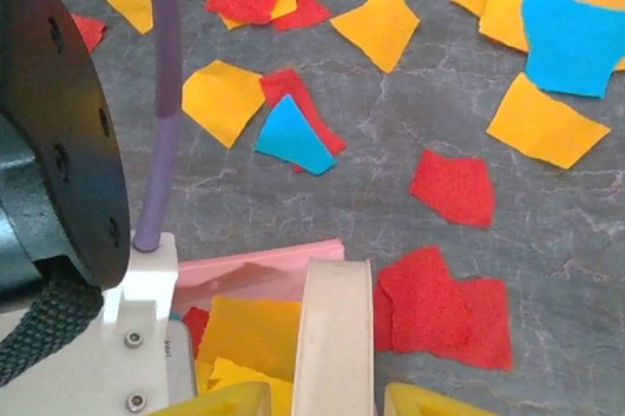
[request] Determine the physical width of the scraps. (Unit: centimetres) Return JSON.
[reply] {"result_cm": 4.3}
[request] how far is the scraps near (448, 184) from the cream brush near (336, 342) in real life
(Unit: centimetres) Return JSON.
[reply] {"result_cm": 15.0}
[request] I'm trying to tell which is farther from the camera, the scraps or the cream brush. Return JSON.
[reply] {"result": "scraps"}
